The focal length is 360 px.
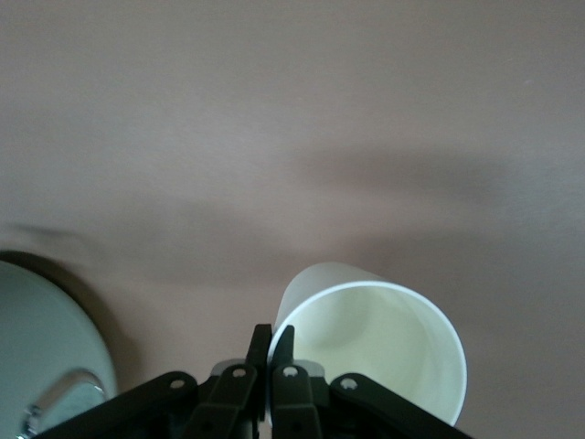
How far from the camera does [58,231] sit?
1.059 feet

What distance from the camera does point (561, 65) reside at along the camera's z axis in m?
0.27

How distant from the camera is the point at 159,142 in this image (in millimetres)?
301

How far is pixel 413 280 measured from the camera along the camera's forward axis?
30.4cm

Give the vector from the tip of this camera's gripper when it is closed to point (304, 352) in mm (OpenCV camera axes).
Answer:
(16, 15, 46)

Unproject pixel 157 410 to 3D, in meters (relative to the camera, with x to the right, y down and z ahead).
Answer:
(-0.039, 0.053, 0.100)

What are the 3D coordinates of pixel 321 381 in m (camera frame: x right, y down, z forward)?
(0.009, 0.054, 0.120)

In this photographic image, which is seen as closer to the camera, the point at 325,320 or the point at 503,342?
the point at 325,320

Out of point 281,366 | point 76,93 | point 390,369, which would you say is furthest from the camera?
point 76,93

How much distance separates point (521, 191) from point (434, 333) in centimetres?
19.4

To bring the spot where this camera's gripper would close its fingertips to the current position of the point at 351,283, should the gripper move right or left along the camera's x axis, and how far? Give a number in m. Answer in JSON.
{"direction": "right", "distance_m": 0.031}

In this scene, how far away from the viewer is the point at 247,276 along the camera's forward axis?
31.5cm

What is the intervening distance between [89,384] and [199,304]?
104 mm

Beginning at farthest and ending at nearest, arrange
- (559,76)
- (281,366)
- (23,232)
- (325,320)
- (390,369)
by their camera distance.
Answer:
(23,232)
(559,76)
(325,320)
(390,369)
(281,366)

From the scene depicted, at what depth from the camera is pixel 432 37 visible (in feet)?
0.89

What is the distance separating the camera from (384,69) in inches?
10.92

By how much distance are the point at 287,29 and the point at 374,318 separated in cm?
22.7

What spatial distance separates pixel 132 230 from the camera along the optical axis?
317 millimetres

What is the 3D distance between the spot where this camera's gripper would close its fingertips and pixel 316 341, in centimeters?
5.5

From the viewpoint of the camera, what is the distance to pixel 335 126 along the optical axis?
288 mm

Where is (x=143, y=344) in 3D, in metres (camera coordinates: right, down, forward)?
(-0.144, 0.115, 0.335)

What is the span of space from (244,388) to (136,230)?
0.809 feet

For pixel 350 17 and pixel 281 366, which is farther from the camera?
pixel 350 17

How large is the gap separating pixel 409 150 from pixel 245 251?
0.531ft

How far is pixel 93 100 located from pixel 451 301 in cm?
35.2

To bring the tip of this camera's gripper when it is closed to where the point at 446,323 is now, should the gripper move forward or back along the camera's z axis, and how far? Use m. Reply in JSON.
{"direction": "back", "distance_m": 0.025}

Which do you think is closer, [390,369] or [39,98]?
[390,369]
